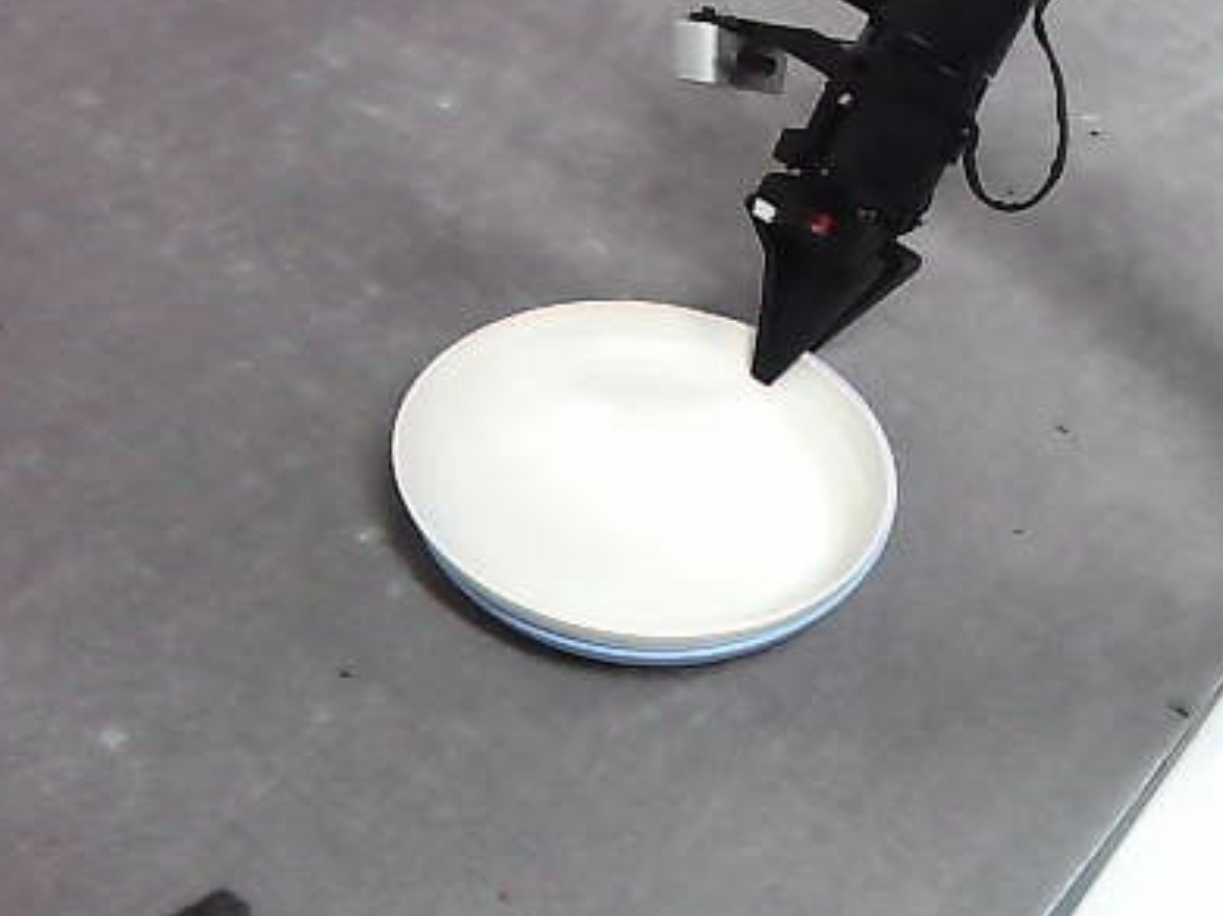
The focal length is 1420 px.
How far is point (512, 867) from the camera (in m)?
0.494
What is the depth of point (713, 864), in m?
0.508
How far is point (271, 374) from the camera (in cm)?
62.4
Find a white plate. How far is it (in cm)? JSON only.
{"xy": [597, 468], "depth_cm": 60.5}
